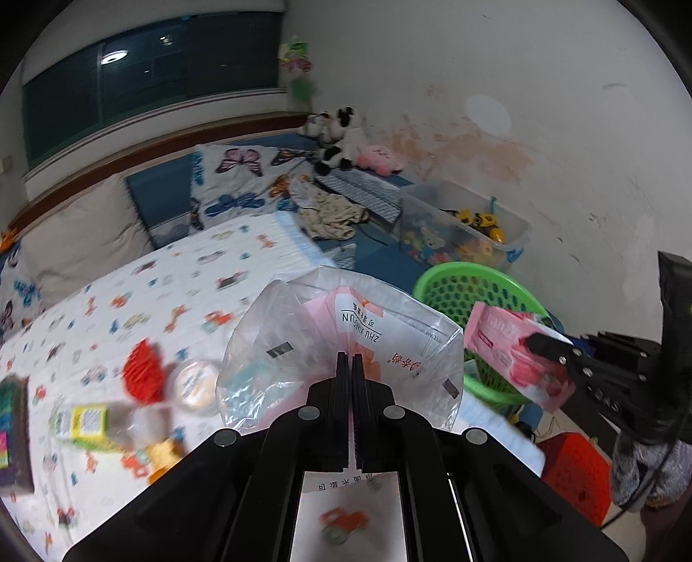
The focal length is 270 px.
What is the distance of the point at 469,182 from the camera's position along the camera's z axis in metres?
0.926

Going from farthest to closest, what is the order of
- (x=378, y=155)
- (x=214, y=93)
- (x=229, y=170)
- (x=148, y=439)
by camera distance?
1. (x=214, y=93)
2. (x=378, y=155)
3. (x=229, y=170)
4. (x=148, y=439)

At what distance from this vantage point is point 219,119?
1401 millimetres

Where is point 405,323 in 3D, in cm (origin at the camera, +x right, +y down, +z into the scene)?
(3.2, 1.6, 14.0)

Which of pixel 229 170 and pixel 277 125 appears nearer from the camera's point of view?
pixel 229 170

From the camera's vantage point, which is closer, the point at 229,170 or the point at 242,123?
the point at 229,170

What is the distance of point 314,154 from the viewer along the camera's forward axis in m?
1.237

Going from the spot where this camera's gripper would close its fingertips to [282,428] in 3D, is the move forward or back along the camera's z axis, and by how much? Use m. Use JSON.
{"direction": "back", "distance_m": 0.061}

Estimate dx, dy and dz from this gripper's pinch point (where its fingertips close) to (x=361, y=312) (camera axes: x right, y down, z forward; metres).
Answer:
(0.009, -0.025, 0.005)

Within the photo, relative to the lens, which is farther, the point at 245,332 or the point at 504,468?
the point at 245,332

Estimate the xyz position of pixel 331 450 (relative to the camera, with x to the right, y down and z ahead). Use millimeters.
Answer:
(-4, 45, 67)

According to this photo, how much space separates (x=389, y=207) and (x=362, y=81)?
0.760 meters

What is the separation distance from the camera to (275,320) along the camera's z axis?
13.7cm

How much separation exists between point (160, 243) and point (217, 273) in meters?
0.887

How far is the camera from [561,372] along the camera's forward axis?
15.9cm

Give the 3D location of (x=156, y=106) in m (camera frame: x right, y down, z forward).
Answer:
(-1.284, -1.281, 1.121)

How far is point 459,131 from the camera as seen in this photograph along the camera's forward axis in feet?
2.782

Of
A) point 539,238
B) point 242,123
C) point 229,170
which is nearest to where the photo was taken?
point 539,238

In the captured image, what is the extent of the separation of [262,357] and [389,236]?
104.0 cm

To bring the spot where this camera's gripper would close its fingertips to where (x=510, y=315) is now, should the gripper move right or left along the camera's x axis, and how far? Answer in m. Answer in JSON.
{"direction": "right", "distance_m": 0.147}

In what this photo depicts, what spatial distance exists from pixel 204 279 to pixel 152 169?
3.133 ft

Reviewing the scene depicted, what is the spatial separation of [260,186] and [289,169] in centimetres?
17.4

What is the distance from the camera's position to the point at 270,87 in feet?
5.074

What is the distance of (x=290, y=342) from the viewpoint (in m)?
0.131

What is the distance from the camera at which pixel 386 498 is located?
191 millimetres

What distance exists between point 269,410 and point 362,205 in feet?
3.655

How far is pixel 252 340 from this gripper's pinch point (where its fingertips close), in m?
0.050
